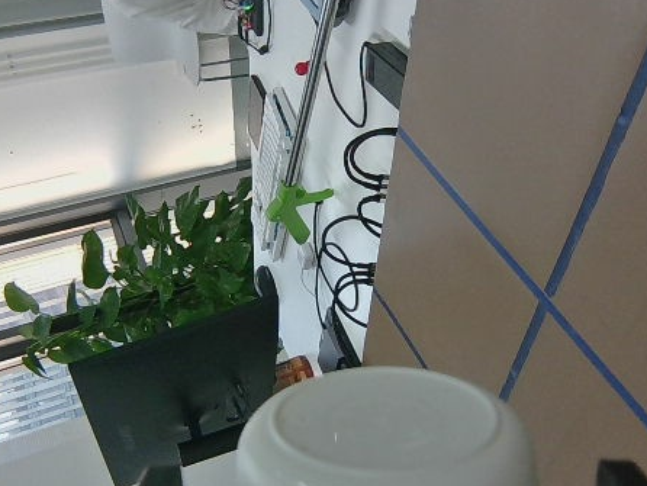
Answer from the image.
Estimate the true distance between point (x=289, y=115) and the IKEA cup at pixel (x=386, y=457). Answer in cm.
107.0cm.
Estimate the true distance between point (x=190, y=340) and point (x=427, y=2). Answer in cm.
63.3cm.
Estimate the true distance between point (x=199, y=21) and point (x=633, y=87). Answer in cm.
131.4cm.
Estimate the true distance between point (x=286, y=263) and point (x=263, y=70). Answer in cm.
41.9cm.
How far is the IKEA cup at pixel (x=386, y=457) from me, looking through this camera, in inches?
4.9in.
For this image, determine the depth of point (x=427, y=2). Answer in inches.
21.9in.
